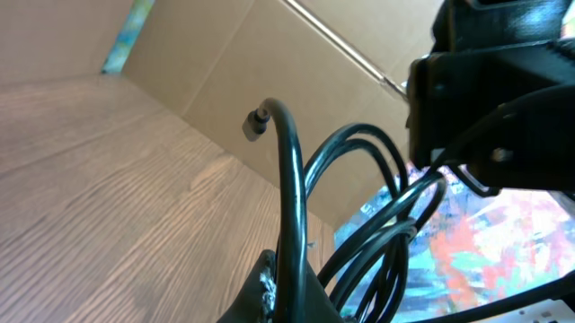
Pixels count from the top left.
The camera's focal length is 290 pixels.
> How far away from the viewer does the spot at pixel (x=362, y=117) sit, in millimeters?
793 mm
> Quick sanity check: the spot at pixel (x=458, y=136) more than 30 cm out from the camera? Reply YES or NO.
NO
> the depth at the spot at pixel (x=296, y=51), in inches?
29.5 in
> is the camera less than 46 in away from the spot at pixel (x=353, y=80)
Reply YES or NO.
YES
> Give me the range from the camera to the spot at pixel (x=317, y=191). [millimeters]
890 mm
